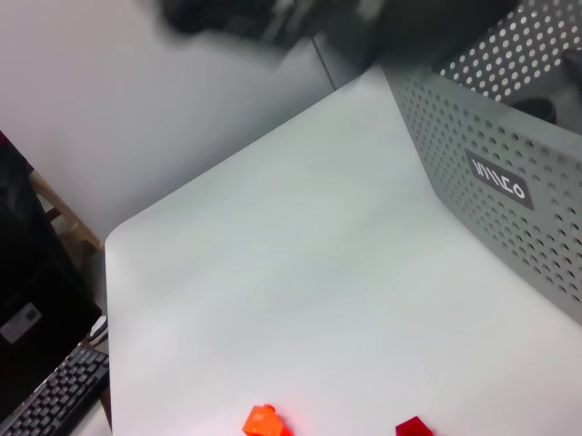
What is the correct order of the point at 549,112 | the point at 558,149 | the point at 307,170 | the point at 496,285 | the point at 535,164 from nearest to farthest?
the point at 558,149 → the point at 535,164 → the point at 496,285 → the point at 549,112 → the point at 307,170

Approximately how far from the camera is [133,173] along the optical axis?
0.734 m

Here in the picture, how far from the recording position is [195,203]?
0.670 m

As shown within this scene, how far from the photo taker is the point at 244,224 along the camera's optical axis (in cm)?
58.3

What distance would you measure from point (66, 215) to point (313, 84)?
1.993 metres

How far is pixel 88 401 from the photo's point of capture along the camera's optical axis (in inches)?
30.75

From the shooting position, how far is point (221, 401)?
0.411m

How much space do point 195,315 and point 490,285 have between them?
26.0 cm

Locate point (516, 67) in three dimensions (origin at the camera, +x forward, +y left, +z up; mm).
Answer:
(478, -188, 132)

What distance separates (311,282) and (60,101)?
40.7 cm

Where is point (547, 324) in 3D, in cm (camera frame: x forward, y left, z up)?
(33.7, -15.2, -6.3)

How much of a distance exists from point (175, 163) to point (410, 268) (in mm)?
421

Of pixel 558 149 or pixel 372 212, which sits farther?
pixel 372 212

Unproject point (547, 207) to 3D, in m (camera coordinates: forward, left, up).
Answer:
(0.272, -0.123, 0.007)

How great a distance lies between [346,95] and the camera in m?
0.705

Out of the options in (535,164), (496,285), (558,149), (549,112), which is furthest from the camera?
(549,112)

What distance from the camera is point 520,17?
0.459 m

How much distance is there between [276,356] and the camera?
1.373 feet

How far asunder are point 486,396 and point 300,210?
280 millimetres

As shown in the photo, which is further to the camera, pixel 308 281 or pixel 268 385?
pixel 308 281

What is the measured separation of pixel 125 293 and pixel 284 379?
257mm

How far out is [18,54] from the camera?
2.060 ft

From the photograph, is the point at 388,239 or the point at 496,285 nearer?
the point at 496,285
